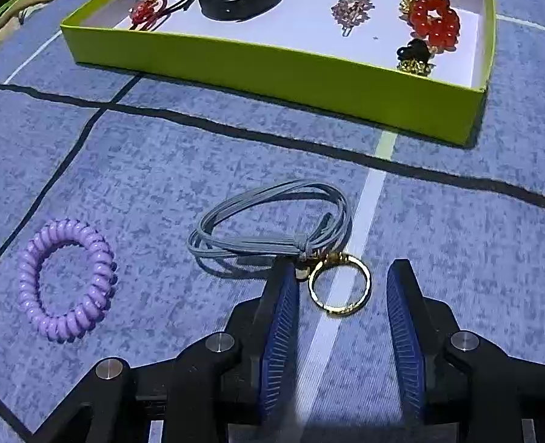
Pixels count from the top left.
Does the spot at column 544, row 293 fall at a range of less than 200 mm from the camera? Answer yes or no.

yes

closer to camera: the brooch located at column 354, row 5 or the green tray located at column 281, row 68?

the green tray

How much distance separates the camera from the spot at column 107, row 304 (millimeters)? A rough figure will do.

134 mm

So which is further, the spot at column 170, row 49 or the spot at column 343, row 412?

the spot at column 170, row 49

camera to the spot at column 494, row 24 distance pls
I need it in millimeters. A rough figure will do.

148 mm

